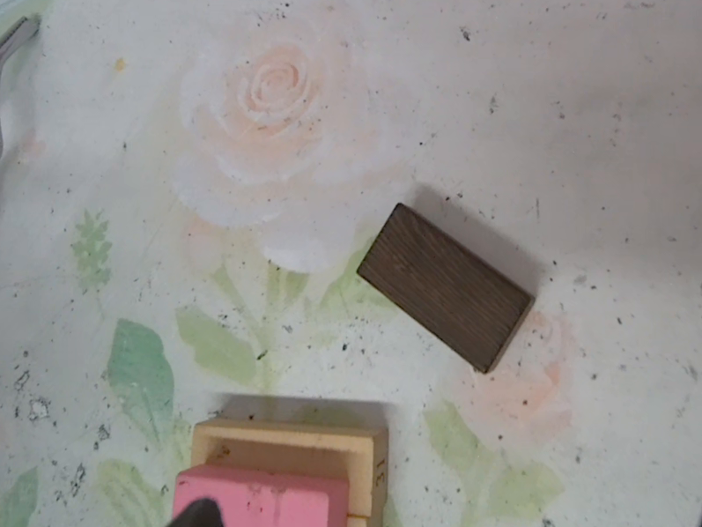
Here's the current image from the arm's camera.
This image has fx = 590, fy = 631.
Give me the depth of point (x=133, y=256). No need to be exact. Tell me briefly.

11 in from the camera.

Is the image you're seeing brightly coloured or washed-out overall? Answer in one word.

Washed-out

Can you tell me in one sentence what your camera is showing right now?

I see a dark brown wooden block lying on a worn, speckled white surface with a faded floral print, with a light wooden box holding something pink at the bottom edge and part of a metallic object in the top left corner.

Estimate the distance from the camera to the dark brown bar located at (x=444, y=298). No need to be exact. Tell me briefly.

Somewhere near 8 in.

